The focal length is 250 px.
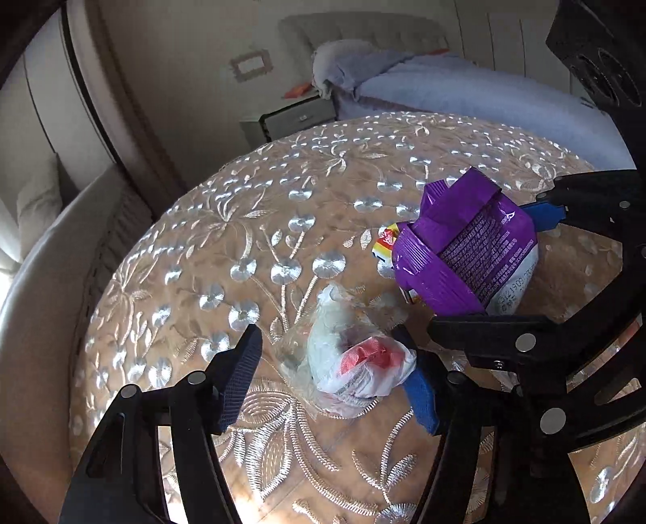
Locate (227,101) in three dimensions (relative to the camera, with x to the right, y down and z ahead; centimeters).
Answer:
(-61.2, -106.7, 123.0)

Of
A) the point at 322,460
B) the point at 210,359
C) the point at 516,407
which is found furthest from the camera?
the point at 210,359

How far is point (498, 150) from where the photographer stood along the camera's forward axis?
0.234m

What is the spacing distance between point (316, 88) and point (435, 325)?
5.029ft

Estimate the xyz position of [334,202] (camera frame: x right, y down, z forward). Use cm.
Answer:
(0.9, -6.1, 22.2)

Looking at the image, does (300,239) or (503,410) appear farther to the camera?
(300,239)

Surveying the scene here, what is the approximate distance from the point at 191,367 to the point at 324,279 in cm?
11.1

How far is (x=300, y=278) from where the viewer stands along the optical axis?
6.75 inches

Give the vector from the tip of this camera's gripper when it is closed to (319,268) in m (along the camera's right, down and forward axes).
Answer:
(-0.003, -0.035, 0.043)

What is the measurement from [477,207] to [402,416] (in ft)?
0.338

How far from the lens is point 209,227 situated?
9.86 inches

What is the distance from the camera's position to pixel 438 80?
77.7 cm

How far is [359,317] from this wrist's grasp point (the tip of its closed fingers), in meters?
0.044

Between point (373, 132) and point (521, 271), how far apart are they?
0.312 metres

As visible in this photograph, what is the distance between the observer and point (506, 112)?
1.873ft

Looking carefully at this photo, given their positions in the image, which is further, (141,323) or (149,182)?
(149,182)

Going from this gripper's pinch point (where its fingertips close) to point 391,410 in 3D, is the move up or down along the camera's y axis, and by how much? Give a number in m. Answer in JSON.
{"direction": "down", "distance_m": 0.033}

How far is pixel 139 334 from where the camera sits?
6.80 inches

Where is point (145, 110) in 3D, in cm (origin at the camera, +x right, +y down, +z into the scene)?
(-103.9, -92.7, 93.4)

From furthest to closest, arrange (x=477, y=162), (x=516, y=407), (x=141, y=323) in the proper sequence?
(x=477, y=162) → (x=141, y=323) → (x=516, y=407)

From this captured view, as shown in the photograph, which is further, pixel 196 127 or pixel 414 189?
pixel 196 127

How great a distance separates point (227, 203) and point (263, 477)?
0.275 m

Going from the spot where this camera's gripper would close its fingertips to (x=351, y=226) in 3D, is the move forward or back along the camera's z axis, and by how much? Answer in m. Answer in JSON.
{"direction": "forward", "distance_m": 0.064}

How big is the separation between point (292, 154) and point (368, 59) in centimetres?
134.1

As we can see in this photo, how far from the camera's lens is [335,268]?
170mm

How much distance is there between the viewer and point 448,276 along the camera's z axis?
91mm

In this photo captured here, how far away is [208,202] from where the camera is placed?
0.295 meters
